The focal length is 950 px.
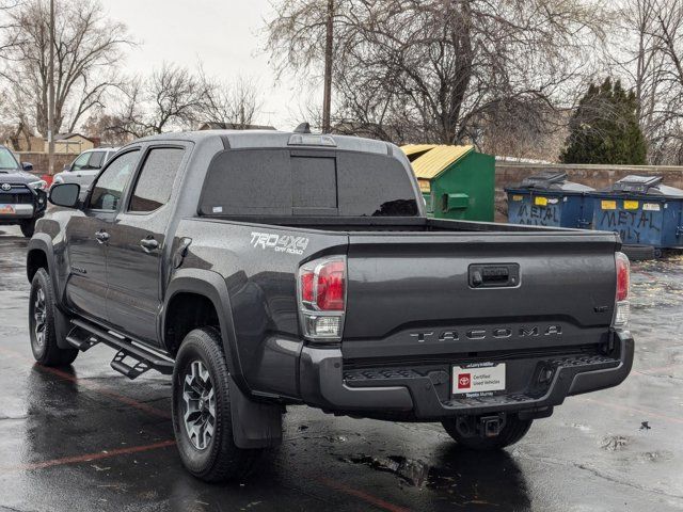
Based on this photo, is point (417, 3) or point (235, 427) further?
point (417, 3)

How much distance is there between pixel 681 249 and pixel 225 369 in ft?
53.8

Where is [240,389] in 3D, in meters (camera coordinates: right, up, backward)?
(-0.50, -0.66, -4.68)

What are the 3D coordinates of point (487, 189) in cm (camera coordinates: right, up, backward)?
(282, 129, -1839)

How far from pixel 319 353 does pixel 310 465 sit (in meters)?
1.40

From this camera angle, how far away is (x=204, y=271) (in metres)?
5.00

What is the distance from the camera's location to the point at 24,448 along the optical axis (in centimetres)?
554

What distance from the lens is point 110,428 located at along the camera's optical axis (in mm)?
6020

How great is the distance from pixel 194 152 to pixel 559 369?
97.1 inches

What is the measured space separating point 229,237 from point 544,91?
64.0 feet

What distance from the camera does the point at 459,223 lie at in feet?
20.6

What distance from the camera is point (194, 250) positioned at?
203 inches

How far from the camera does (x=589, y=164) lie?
74.4 ft

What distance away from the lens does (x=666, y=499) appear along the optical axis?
4988 mm

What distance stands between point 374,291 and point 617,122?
20.9m

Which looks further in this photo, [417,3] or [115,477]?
[417,3]

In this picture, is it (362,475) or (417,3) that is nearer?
(362,475)

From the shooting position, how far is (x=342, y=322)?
13.8 feet

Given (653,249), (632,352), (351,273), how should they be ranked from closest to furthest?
1. (351,273)
2. (632,352)
3. (653,249)

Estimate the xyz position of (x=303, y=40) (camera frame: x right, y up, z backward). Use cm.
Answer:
(-94, 537, -2358)

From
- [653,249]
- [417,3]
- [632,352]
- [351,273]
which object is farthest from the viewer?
[417,3]

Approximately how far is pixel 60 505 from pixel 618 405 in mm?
4205

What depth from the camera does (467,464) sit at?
18.2 ft
